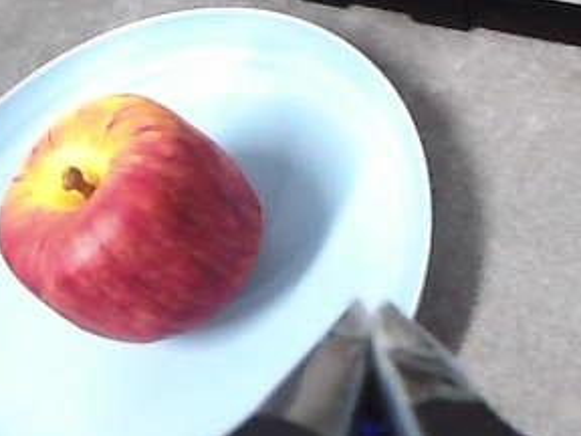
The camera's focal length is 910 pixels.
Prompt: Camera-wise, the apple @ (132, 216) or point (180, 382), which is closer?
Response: the apple @ (132, 216)

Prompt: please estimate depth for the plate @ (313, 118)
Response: 32.4 centimetres

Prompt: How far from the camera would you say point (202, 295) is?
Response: 27.3 centimetres

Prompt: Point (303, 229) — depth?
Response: 30.7 centimetres

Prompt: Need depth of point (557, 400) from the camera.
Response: 25.5 centimetres

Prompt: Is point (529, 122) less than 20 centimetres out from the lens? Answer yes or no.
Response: no

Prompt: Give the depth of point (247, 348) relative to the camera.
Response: 29.5 centimetres

